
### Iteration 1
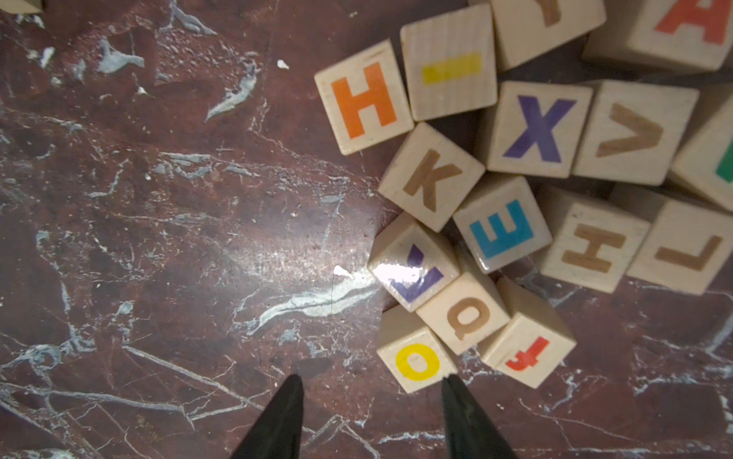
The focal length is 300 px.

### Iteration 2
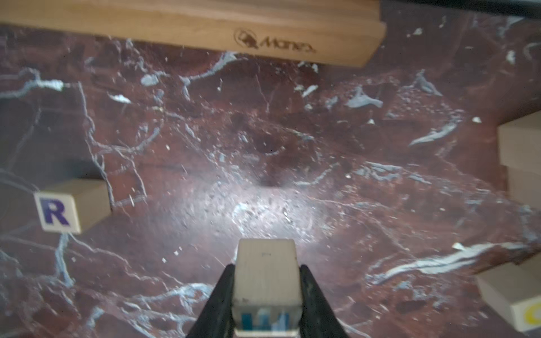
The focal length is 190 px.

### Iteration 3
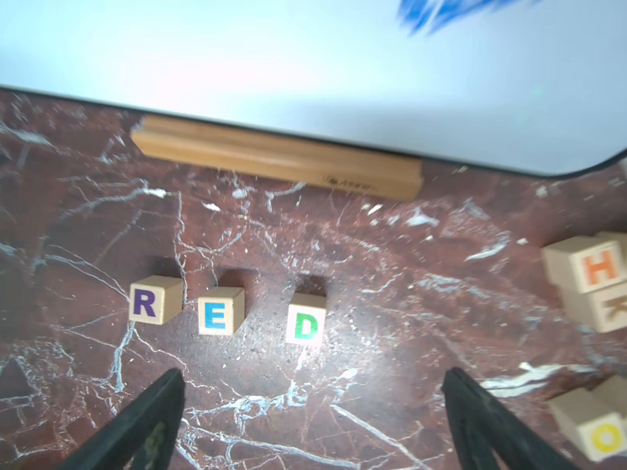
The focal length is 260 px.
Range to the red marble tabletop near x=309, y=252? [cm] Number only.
23.4

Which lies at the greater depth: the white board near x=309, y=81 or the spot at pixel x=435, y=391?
spot at pixel x=435, y=391

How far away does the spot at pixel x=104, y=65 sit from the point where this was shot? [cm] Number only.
15.2

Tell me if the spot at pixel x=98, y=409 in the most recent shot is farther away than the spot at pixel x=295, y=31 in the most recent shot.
Yes

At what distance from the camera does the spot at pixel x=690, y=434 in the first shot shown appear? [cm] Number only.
17.3

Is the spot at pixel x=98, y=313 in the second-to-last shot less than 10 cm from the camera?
No

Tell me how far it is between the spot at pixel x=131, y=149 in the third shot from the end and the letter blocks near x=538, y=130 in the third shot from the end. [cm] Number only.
19.7

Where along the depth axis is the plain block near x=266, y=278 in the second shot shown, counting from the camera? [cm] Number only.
8.3

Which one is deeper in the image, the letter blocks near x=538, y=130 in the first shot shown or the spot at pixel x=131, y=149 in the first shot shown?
spot at pixel x=131, y=149 in the first shot shown

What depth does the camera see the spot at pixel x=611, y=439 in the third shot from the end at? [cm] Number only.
18.2

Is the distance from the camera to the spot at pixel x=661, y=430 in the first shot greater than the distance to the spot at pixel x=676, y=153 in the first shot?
Yes

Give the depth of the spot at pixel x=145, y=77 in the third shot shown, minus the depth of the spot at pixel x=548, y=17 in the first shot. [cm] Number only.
6.4

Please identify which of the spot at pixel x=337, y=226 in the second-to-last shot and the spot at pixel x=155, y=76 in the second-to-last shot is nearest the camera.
spot at pixel x=155, y=76 in the second-to-last shot

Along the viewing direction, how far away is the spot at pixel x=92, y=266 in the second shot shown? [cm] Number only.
18.7

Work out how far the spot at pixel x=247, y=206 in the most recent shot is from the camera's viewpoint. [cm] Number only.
23.4

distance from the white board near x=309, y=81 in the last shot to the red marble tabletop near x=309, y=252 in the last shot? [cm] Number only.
13.2

